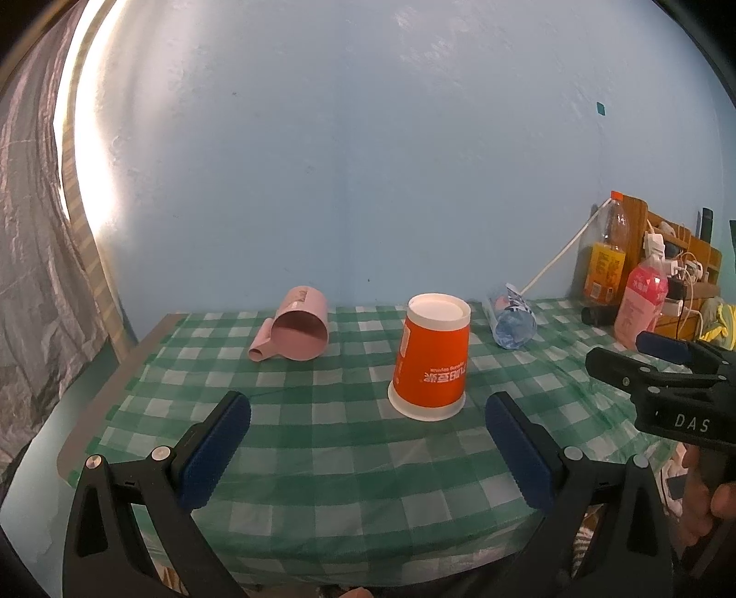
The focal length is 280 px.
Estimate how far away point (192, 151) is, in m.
0.356
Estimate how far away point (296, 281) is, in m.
0.479
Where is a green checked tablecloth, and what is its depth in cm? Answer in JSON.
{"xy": [322, 437], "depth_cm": 25.0}
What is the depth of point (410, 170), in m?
0.414
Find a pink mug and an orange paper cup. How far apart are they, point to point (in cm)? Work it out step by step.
Pink mug: pixel (299, 324), depth: about 36.6 cm
Orange paper cup: pixel (433, 359), depth: about 24.7 cm
Gap in the image plane: about 15.0 cm
Depth gap = 36.6 - 24.7 = 11.9 cm
Total distance = sqrt(gap in the image plane^2 + depth gap^2) = sqrt(15.0^2 + 11.9^2) = 19.1 cm
